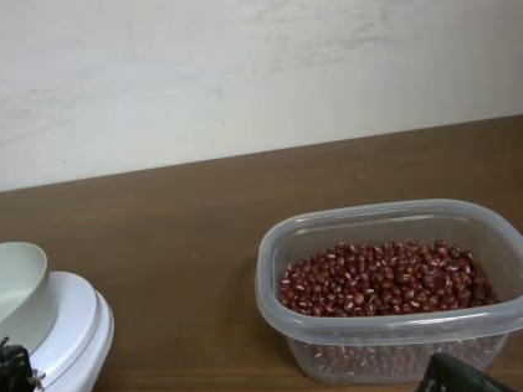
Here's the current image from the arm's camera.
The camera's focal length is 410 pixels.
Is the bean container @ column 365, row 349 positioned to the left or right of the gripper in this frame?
I'm going with right.

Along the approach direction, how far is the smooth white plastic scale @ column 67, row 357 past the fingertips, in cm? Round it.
Roughly 14 cm.

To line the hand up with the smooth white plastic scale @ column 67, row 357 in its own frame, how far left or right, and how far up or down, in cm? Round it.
The gripper should go 11 cm left and 13 cm down.

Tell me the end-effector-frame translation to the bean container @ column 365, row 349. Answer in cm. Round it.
The fingertips will meet the bean container @ column 365, row 349 after a gripper-frame move of 7 cm right, 9 cm down and 10 cm forward.

